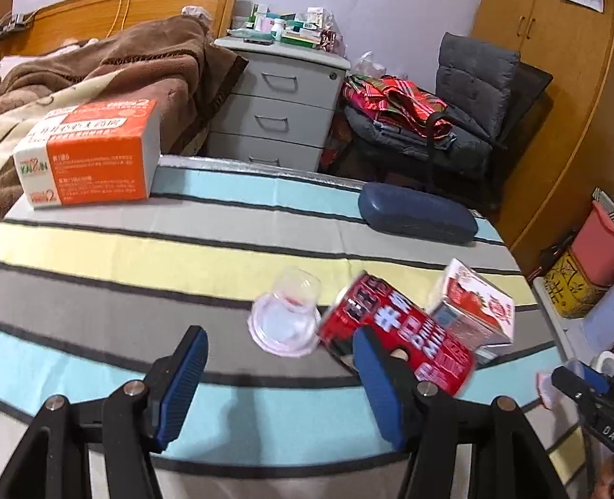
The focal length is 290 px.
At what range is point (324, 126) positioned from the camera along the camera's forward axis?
33.26 inches

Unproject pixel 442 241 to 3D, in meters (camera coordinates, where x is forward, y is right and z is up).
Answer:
(0.285, 0.144, 0.008)

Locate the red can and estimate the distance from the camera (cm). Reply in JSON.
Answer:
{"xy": [397, 332], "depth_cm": 13.2}

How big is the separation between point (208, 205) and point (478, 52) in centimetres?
87.3

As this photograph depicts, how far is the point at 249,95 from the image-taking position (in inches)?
29.41

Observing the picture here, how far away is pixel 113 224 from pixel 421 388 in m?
0.226

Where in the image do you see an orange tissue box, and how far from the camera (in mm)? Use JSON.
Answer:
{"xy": [90, 153], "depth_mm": 164}

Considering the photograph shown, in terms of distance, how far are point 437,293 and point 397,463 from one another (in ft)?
0.399

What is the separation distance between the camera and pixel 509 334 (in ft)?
0.545

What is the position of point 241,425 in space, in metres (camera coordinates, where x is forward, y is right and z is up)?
(0.123, -0.031, -0.088)

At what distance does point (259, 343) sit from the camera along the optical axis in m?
0.159

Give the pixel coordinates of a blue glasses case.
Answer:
(418, 212)

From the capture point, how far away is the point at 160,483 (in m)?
0.088

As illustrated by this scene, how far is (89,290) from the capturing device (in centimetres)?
14.6

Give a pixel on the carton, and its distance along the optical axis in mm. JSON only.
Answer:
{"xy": [472, 304], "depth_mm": 183}

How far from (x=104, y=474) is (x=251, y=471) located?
0.074 meters

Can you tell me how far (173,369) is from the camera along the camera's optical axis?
78 millimetres

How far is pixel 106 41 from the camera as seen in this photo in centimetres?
55.2

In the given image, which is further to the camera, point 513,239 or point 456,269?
point 513,239

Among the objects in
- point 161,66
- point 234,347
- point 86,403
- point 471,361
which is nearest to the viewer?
point 86,403

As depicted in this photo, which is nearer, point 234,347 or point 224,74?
point 234,347
